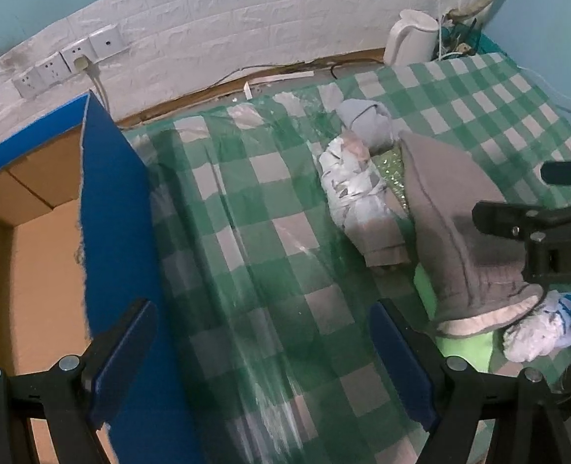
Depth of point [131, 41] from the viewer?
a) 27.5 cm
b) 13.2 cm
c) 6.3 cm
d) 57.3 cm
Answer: d
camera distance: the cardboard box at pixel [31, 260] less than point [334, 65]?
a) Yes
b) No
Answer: a
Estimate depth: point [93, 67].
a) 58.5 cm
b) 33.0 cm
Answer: a
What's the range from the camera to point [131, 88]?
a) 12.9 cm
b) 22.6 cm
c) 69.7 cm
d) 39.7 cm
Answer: c
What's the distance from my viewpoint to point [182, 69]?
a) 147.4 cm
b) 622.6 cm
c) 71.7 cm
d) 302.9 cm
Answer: c
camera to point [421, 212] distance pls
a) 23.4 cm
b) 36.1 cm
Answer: a
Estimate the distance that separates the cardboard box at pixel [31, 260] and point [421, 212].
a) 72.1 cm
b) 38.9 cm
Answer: b
